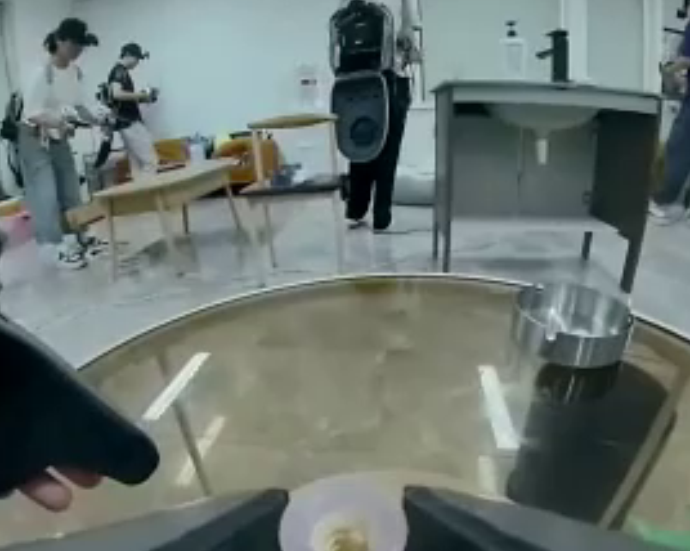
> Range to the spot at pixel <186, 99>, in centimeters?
approx. 427.9 cm
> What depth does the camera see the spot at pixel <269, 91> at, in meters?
approx. 4.168 m
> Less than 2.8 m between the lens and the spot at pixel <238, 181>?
no
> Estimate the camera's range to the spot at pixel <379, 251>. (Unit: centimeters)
approx. 202.6 cm
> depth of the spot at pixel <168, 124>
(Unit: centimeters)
approx. 440.3 cm
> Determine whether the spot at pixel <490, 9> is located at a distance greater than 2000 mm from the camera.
yes
